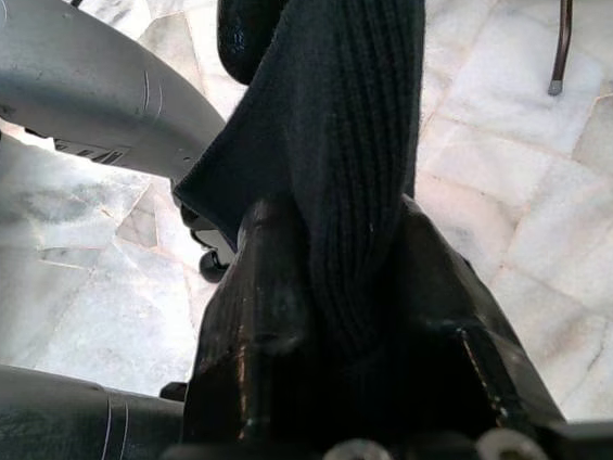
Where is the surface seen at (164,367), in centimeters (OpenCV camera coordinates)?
(-26.5, 25.5, 81.8)

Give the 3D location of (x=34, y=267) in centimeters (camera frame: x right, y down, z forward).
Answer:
(-57.1, 7.8, 91.8)

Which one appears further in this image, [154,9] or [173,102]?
[154,9]

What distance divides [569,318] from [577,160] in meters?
0.331

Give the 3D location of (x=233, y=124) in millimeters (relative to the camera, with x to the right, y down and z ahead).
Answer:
(-17, -25, 102)

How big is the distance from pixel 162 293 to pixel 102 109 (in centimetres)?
63.6

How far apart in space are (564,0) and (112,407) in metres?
1.084

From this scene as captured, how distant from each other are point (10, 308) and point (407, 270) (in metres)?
1.045

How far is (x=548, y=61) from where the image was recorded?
0.988m

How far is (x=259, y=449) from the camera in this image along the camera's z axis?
61 mm

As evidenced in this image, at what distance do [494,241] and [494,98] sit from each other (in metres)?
0.338

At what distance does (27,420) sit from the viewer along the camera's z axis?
8.09 inches

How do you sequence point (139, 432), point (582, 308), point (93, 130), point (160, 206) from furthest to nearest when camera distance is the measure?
point (160, 206) → point (582, 308) → point (93, 130) → point (139, 432)

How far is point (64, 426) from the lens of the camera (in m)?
0.216

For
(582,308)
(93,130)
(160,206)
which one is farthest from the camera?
(160,206)

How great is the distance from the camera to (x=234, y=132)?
4.08 inches

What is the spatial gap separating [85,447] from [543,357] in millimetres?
760

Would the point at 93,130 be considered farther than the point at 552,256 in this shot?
No

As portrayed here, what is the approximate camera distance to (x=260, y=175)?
0.108 metres

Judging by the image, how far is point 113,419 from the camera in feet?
0.777

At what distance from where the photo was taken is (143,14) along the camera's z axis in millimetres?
1103

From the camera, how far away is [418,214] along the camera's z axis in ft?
0.246
